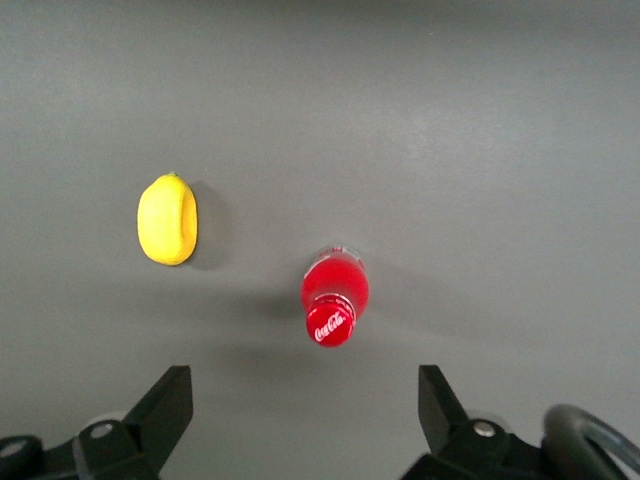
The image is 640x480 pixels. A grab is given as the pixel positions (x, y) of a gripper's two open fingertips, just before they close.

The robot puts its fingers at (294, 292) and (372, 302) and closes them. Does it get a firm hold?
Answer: Yes

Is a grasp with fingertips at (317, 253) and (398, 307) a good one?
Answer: No

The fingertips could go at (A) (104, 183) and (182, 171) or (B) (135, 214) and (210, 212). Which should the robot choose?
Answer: B

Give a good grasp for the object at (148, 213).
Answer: [[134, 221], [212, 215]]

